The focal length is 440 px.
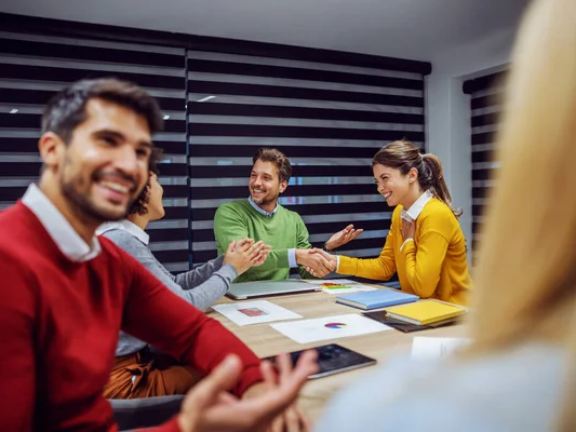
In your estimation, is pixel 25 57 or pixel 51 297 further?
pixel 25 57

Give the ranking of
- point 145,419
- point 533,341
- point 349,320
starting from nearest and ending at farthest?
point 533,341 → point 145,419 → point 349,320

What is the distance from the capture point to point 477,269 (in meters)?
0.53

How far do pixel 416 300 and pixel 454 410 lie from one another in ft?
5.69

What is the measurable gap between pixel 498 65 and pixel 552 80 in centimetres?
383

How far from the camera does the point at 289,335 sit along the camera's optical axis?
1599 mm

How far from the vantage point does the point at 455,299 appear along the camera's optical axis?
2423 millimetres

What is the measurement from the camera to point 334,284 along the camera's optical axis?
8.54ft

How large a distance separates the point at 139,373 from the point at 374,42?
320cm

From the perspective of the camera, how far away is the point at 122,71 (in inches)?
130

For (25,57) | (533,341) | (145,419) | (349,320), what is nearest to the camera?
(533,341)

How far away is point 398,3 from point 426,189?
4.26 feet

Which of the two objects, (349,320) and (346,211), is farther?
(346,211)

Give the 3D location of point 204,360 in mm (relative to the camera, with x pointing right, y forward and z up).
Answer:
(-241, 1280, -418)

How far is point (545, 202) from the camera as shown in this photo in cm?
46

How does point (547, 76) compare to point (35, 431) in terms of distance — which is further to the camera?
point (35, 431)

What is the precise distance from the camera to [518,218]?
477mm

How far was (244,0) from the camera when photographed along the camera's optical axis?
279cm

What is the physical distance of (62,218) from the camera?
96 centimetres

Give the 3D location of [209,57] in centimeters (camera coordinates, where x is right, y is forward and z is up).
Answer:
(-63, 353, 126)

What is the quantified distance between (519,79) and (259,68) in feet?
11.2

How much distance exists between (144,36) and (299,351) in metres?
2.75

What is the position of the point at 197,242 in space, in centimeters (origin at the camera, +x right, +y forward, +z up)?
(-73, 353, -21)
